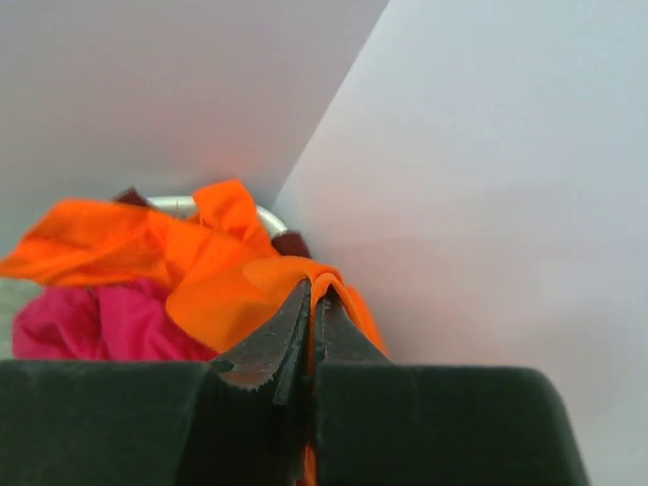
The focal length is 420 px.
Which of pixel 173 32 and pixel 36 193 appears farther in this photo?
pixel 36 193

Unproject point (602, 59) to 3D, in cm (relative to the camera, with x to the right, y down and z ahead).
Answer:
(15.5, -10.2, 22.6)

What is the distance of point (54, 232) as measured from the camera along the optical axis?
362 mm

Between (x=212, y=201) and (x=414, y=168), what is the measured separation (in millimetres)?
232

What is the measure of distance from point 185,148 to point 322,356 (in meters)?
0.385

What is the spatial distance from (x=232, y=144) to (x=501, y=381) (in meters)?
0.441

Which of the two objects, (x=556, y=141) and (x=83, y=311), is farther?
(x=83, y=311)

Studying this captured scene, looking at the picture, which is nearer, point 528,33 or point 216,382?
point 216,382

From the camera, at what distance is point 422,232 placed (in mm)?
351

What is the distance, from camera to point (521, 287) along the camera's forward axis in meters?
0.283

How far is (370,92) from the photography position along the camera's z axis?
1.262 feet

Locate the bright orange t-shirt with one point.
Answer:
(212,273)

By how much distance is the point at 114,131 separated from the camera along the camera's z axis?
370mm

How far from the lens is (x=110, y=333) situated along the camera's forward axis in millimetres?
325

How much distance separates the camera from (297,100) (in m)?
0.421

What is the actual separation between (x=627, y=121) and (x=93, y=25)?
1.121ft

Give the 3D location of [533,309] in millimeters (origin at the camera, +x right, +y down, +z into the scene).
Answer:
(141, 45, 277)

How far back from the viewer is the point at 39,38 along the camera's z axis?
281 mm
